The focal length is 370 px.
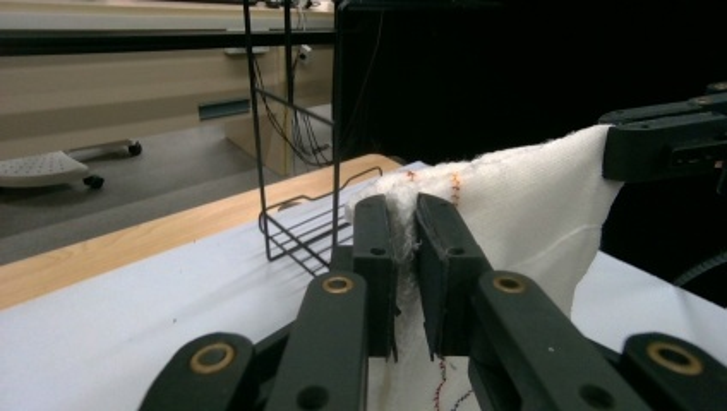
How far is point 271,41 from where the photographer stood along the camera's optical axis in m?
1.117

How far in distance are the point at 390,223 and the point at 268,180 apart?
172.6 centimetres

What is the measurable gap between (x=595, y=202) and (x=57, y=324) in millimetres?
402

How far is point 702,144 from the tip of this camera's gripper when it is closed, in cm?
12.7

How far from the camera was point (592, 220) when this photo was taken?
0.527ft

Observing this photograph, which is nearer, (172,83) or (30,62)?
(30,62)

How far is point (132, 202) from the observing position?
1.507 metres

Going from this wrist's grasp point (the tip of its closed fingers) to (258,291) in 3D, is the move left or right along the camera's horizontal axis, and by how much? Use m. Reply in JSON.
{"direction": "left", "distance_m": 0.114}

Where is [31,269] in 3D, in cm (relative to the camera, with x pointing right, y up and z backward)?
(-34.7, -6.7, -38.6)

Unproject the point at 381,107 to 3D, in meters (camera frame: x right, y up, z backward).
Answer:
(0.071, 0.408, -1.536)

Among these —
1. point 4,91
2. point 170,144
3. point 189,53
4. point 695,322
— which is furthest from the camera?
point 170,144

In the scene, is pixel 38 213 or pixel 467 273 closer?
pixel 467 273

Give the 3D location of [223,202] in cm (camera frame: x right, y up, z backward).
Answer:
(-20.0, 0.4, -53.0)

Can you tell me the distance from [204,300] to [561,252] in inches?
12.28

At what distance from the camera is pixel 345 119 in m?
1.557

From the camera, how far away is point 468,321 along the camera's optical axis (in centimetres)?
7.5

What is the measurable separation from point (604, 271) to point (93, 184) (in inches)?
70.87

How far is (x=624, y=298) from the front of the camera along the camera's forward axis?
40.9 cm

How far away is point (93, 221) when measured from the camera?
1381 millimetres

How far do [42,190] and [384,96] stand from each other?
145.2cm

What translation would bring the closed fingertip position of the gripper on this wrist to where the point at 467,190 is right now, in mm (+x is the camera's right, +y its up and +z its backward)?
(23, 12, -3)

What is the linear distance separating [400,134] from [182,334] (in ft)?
4.721

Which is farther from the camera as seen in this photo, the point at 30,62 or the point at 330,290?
the point at 30,62

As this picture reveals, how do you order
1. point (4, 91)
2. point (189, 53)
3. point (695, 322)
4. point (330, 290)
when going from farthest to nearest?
1. point (189, 53)
2. point (4, 91)
3. point (695, 322)
4. point (330, 290)

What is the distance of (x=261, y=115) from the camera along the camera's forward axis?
159.8 cm

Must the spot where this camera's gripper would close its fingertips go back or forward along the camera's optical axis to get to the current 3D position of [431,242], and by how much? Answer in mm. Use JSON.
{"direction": "back", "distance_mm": 29}

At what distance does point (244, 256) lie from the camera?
0.409 metres
